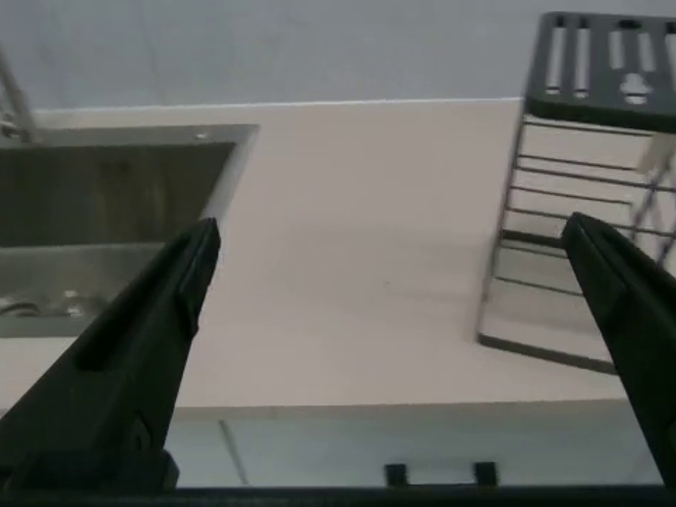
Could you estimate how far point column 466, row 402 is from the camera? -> 33.1 cm
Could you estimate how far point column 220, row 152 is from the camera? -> 67.8 cm
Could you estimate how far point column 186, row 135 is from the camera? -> 69.8 cm
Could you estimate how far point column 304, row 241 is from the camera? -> 48.6 cm
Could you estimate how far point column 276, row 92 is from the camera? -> 77.9 cm
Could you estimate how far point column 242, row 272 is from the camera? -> 45.2 cm
